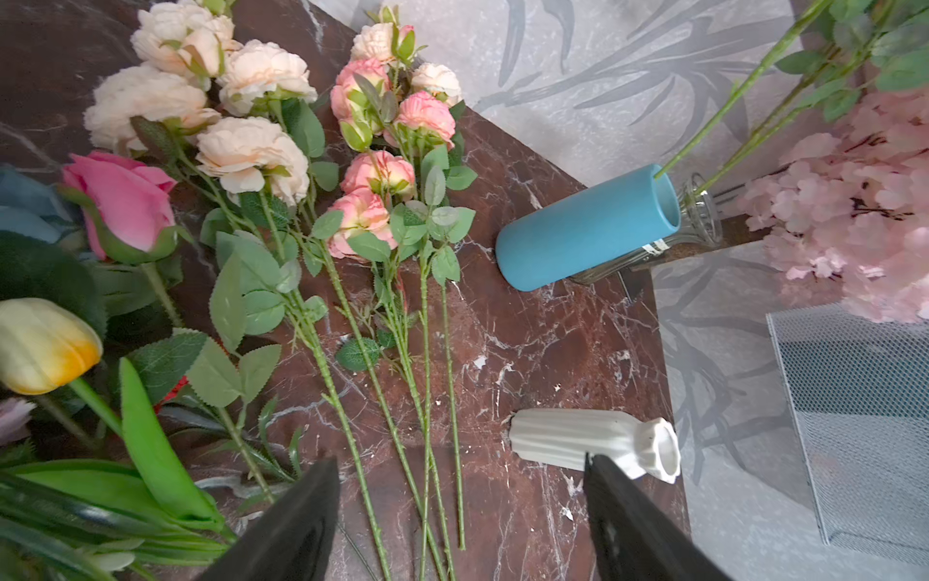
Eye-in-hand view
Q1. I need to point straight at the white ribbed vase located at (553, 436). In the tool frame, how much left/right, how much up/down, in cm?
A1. right 10.4 cm, then down 22.1 cm

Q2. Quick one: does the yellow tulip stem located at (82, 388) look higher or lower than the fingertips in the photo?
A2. higher

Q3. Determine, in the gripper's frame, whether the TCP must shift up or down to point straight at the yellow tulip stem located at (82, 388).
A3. down

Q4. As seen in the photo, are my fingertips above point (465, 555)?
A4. yes

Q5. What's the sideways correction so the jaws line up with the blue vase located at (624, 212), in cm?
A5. right 16.9 cm

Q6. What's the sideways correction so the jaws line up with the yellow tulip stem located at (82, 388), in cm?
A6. left 19.8 cm

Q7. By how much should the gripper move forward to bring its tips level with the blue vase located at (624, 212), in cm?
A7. around 27.3 cm

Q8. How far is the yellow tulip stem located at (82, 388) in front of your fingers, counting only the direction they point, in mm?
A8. around 67 mm

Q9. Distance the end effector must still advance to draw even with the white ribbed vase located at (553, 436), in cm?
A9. around 19.8 cm

